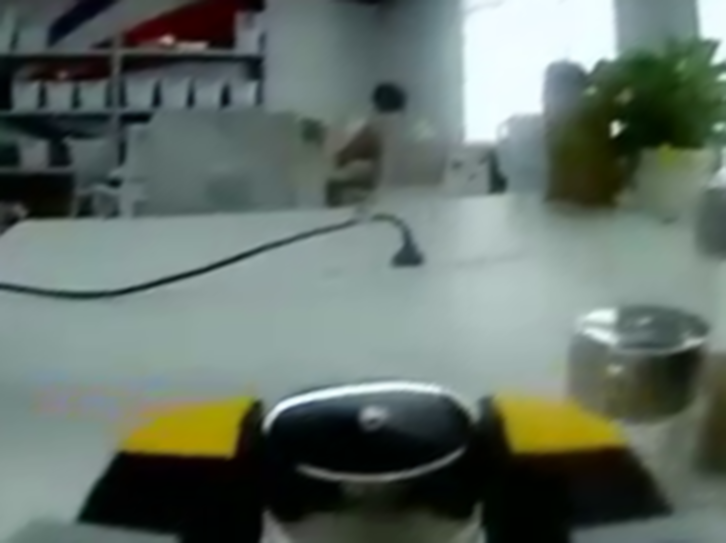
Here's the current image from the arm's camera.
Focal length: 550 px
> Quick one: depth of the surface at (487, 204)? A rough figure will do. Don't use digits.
one hundred twenty-three centimetres
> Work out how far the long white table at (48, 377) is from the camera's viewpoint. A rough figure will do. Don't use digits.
thirty centimetres
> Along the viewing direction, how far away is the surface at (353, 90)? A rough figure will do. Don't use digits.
five hundred forty-one centimetres
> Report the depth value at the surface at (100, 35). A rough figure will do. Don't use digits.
four hundred forty-two centimetres
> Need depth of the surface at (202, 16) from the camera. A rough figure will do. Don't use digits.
four hundred seventy-seven centimetres
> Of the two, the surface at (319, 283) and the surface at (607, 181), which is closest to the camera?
the surface at (319, 283)
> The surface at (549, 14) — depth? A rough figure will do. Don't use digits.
three hundred thirty-four centimetres
